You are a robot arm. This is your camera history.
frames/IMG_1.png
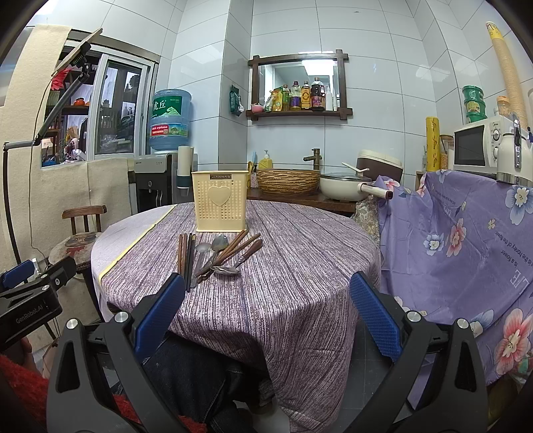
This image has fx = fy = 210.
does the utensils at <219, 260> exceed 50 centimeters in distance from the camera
no
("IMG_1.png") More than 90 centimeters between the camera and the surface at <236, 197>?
no
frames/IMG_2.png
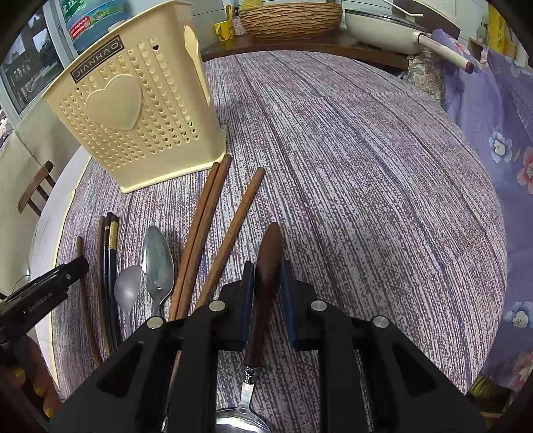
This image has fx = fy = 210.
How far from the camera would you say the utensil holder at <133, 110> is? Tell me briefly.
About 11.7 centimeters.
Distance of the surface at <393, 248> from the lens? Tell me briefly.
12.3 centimeters.
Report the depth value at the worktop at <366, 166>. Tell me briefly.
16.4 centimeters.
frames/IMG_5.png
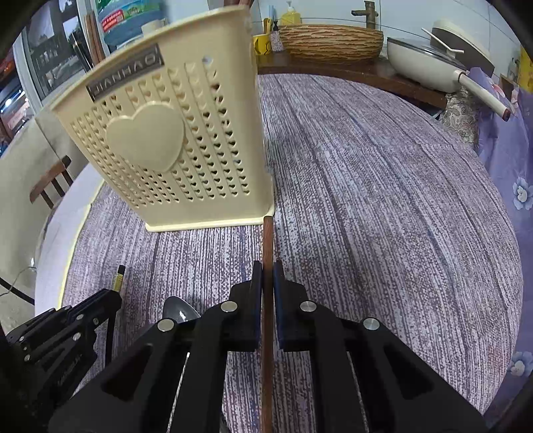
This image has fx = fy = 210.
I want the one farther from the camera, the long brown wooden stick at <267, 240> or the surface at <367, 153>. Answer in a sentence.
The farther one is the surface at <367, 153>.
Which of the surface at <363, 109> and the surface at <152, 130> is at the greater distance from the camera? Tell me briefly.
the surface at <363, 109>
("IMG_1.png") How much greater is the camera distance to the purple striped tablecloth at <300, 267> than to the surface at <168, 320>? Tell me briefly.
Roughly 26.3 centimeters farther from the camera.
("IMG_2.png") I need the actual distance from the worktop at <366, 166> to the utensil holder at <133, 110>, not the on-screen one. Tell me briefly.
Best guess: 20.1 centimeters.
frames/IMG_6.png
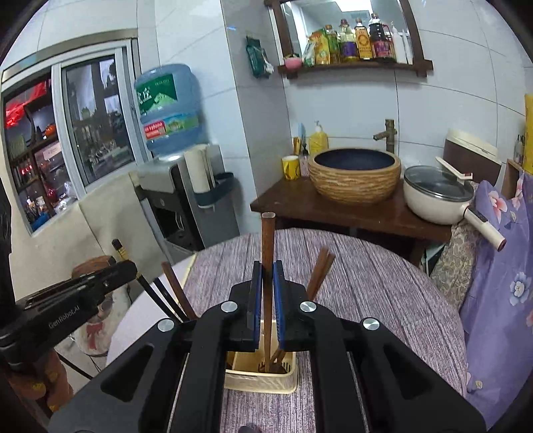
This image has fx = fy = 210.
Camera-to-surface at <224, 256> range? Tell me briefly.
Close to 57.3 centimeters.
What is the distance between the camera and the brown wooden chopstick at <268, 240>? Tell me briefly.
12.9 centimeters from the camera.
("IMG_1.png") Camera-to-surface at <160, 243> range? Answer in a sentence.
It's about 42.2 centimeters away.
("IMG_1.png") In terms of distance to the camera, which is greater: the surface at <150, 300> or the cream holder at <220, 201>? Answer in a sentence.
I'd go with the cream holder at <220, 201>.
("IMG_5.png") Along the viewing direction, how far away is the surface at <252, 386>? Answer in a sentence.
Its depth is about 9.7 centimeters.
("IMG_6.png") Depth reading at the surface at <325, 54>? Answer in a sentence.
That's 68.0 centimeters.
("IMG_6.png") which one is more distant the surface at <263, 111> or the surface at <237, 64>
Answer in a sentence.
The surface at <263, 111> is deeper.
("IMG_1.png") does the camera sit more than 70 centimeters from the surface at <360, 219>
yes
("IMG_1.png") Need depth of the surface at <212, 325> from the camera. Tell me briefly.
21.1 centimeters, roughly.
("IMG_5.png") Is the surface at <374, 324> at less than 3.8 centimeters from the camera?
no
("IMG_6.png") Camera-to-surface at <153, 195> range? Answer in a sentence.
That's 83.8 centimeters.
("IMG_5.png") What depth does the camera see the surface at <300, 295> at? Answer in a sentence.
I'd say 8.5 centimeters.
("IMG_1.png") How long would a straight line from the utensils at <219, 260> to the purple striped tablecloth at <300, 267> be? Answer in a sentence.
That's roughly 14.3 centimeters.
